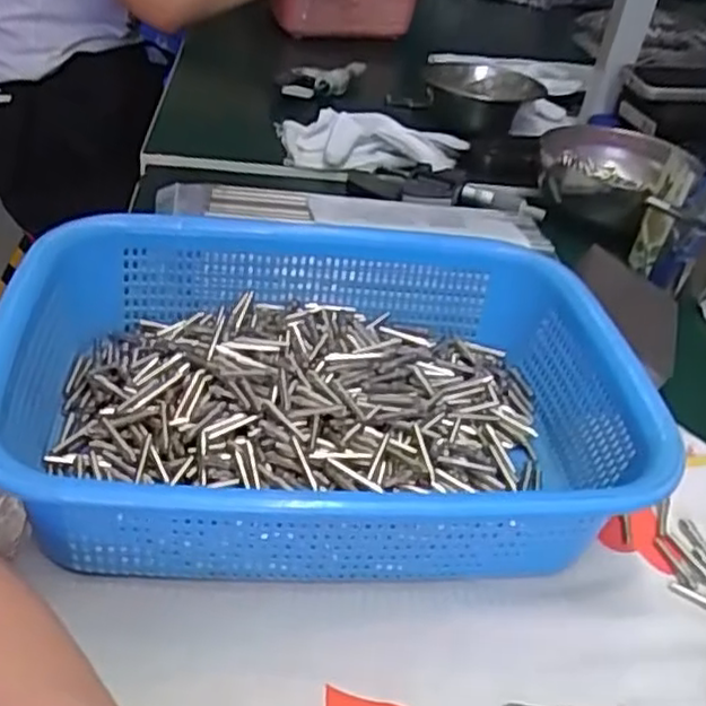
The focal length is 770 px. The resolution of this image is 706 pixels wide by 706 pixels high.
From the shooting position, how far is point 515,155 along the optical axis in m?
0.702

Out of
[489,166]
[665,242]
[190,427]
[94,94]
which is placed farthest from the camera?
[94,94]

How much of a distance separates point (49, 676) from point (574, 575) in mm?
224

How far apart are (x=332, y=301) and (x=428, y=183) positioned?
0.708ft

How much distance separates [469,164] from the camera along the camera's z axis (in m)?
0.693

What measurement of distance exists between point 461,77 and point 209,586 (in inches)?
26.25

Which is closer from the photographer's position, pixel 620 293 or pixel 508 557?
pixel 508 557

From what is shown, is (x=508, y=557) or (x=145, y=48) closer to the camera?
(x=508, y=557)

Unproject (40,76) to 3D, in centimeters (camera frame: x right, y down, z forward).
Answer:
(-42.1, -37.2, 102.8)

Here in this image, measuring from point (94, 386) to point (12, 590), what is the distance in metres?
0.150

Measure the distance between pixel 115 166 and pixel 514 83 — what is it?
51.0 cm

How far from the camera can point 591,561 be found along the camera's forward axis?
1.151ft

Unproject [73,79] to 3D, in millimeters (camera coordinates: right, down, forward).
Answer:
(-372, -364, 1018)

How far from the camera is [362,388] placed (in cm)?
38.6

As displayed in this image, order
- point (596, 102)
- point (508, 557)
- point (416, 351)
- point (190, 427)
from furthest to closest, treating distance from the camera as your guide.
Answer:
point (596, 102)
point (416, 351)
point (190, 427)
point (508, 557)

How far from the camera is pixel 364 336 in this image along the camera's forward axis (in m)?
0.436

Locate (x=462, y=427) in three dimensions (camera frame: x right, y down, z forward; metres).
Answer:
(0.055, 0.038, 0.391)

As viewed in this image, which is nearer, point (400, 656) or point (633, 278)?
point (400, 656)

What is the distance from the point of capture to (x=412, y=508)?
0.889 feet

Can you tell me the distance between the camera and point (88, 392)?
15.08 inches

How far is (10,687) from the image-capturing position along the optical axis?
215mm

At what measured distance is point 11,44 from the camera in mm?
1004

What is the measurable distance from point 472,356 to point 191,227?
177mm
